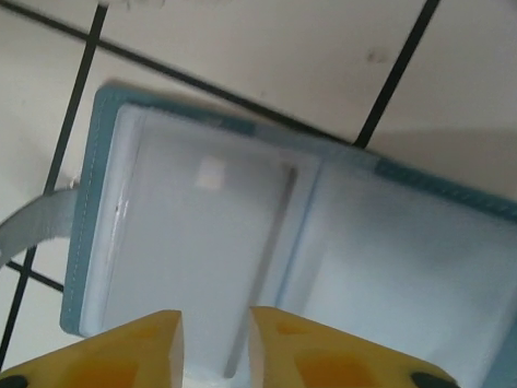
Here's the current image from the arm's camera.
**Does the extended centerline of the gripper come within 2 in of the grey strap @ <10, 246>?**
no

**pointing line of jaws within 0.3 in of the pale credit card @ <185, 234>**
no

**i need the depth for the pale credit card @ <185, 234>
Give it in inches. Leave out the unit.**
6.1

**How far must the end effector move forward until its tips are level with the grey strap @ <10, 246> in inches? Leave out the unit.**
2.0

